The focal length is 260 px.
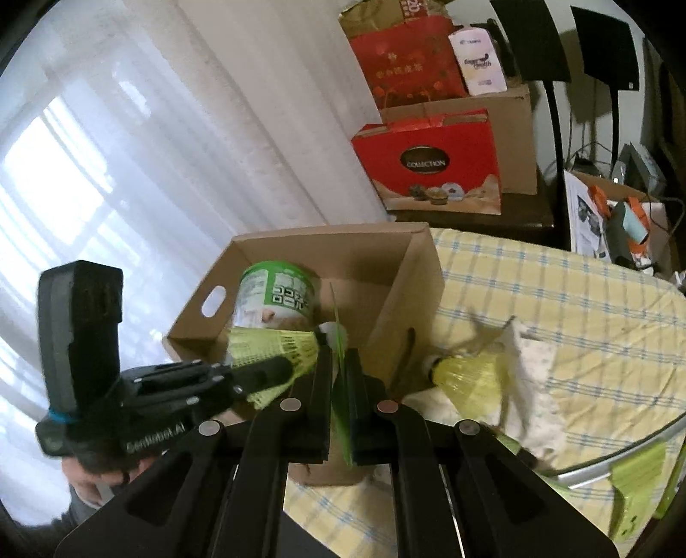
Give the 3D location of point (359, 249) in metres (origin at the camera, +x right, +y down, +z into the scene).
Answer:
(0.026, -0.040, 0.296)

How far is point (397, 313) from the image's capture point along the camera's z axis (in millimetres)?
195

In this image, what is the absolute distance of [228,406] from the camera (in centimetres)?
12.8

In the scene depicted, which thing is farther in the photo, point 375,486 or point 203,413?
point 375,486

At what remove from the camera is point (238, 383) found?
0.460 feet

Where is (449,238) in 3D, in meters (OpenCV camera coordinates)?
(0.152, -0.063, 0.327)

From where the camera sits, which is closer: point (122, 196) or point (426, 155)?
point (122, 196)

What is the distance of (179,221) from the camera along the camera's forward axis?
16.53 inches

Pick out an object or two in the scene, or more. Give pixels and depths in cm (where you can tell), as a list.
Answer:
- flat lime-green plastic blade (339, 339)
- patterned cloth (536, 356): 15.7 cm
- yellow checked cloth (536, 283): 23.1 cm

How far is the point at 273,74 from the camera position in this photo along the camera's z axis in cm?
32.5

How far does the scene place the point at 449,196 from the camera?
0.568 metres

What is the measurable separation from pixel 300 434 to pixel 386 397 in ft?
0.108

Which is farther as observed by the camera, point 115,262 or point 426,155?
point 426,155

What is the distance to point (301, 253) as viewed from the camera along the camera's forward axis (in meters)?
0.369

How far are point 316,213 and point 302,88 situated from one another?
240mm

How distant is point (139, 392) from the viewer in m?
0.125

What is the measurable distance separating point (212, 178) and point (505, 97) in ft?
1.944

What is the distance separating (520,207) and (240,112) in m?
0.622
